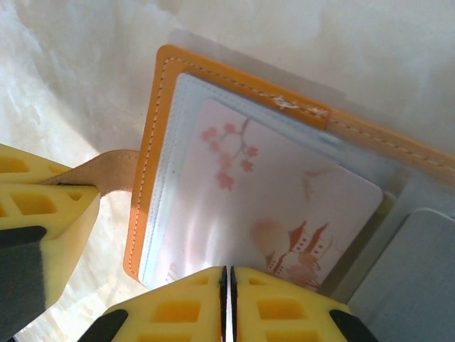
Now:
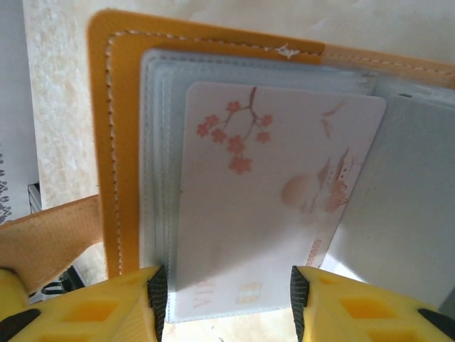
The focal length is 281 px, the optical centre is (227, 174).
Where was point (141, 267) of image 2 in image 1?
moved
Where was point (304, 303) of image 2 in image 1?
on the gripper
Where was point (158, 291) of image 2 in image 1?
on the gripper
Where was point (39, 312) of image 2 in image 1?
on the gripper
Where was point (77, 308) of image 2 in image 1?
on the gripper
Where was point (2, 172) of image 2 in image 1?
out of view
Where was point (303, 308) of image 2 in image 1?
on the gripper
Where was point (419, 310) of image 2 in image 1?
on the gripper
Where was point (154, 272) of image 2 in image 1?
on the gripper
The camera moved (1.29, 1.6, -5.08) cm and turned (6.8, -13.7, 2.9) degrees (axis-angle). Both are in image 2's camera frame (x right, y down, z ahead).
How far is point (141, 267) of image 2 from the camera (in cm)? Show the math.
Same point in image 1: it moved, so can't triangulate
Depth: about 8.6 cm
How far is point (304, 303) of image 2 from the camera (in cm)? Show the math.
Same point in image 1: it moves with the camera, so can't triangulate
Depth: about 7.9 cm
